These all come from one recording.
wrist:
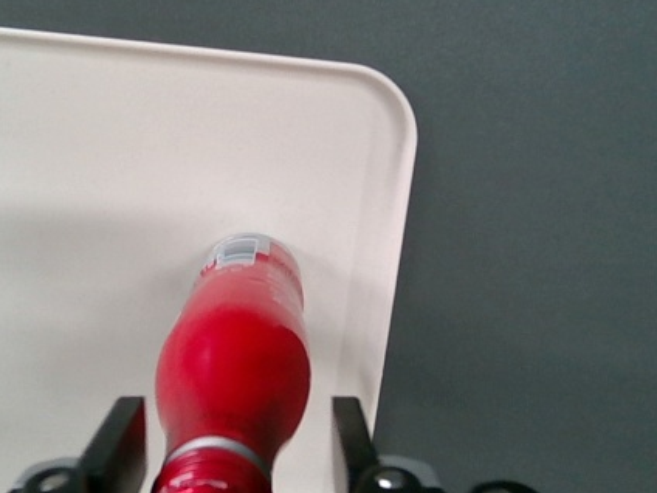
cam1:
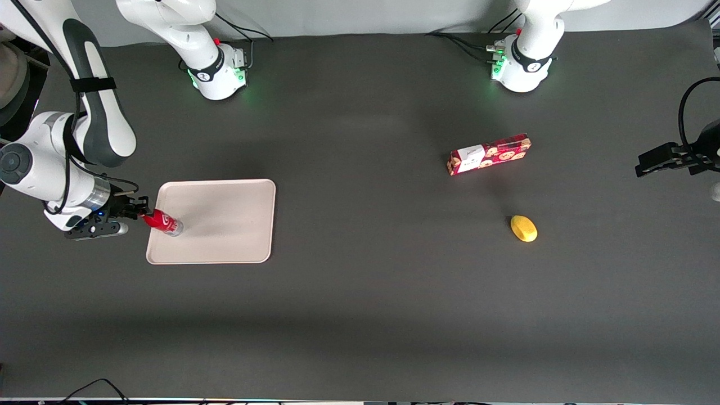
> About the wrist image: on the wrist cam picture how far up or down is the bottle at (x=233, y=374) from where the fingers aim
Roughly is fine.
14 mm up
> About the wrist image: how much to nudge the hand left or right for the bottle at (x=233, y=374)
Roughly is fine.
1 mm to the right
